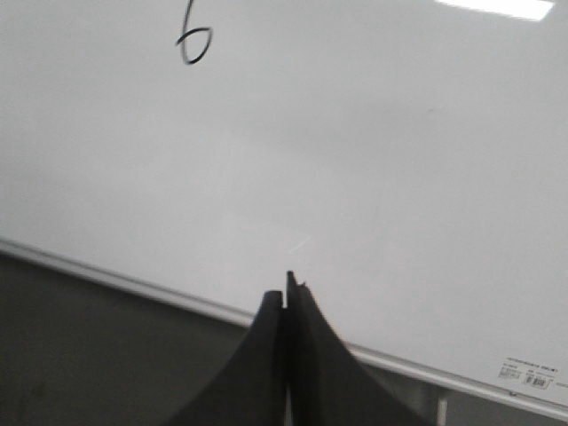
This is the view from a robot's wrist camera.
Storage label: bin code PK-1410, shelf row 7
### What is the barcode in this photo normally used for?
Scanning to identify an item

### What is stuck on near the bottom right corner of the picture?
A small printed label

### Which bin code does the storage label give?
The storage label gives bin code PK-1410.

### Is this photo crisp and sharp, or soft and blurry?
Soft and blurry

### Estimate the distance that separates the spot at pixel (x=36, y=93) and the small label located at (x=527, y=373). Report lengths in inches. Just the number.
21.6

